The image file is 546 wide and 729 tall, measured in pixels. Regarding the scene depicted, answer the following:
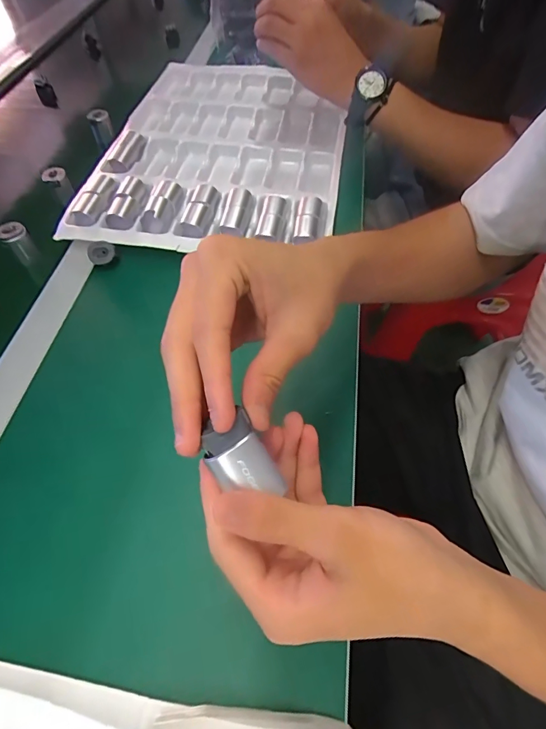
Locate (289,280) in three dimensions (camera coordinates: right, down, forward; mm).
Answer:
(9, -45, 215)

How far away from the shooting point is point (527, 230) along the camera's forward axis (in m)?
0.323

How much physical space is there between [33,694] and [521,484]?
403 millimetres

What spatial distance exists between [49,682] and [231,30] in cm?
92.7

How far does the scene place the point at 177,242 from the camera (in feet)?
1.465

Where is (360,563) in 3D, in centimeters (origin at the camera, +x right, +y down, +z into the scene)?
(3.8, 8.6, 17.6)

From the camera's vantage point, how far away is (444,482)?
48.0 cm

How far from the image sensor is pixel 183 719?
228 millimetres

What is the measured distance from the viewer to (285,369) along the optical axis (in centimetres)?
21.6

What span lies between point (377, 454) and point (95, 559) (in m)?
0.334

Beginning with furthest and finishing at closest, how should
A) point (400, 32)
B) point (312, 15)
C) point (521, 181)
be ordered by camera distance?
point (400, 32) > point (312, 15) > point (521, 181)

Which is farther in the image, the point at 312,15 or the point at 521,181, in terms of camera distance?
the point at 312,15

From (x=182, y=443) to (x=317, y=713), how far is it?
7.71 inches

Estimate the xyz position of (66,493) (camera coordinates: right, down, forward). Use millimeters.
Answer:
(-176, 110, 345)

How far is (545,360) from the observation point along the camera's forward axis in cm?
31.3

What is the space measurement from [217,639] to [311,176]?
51.8 centimetres

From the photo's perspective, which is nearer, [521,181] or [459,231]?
[521,181]

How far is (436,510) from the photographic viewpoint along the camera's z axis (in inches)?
18.35

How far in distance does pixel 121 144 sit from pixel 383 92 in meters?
0.338

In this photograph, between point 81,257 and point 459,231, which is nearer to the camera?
point 459,231

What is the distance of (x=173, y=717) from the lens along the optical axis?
0.752 feet

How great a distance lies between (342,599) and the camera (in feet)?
0.583

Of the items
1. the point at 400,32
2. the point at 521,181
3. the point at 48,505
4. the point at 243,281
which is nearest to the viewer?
the point at 243,281
